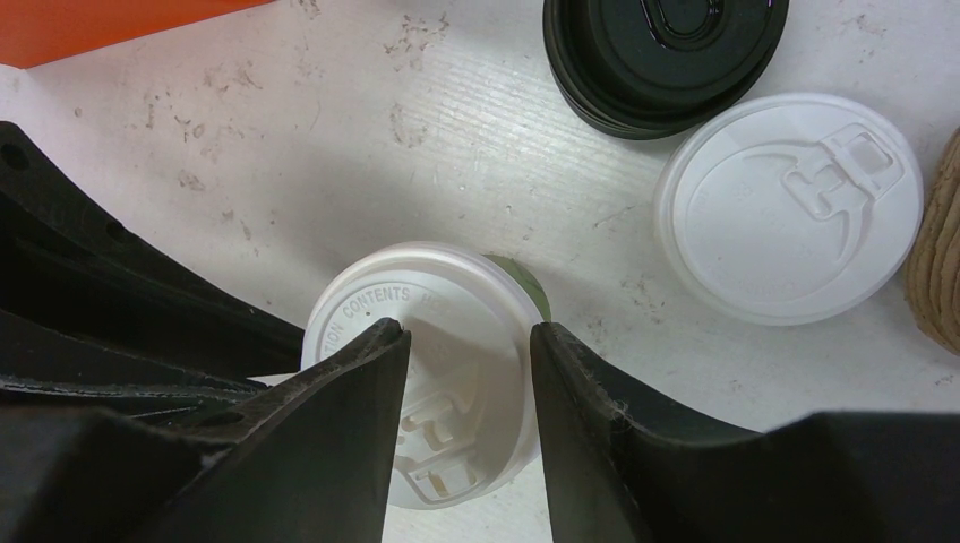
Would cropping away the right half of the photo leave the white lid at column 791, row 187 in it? no
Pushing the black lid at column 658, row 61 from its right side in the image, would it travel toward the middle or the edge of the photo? the middle
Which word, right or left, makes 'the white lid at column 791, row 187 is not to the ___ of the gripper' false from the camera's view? right
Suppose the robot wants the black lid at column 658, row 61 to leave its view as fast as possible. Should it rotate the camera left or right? left
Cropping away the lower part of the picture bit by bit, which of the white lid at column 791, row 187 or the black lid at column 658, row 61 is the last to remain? the black lid
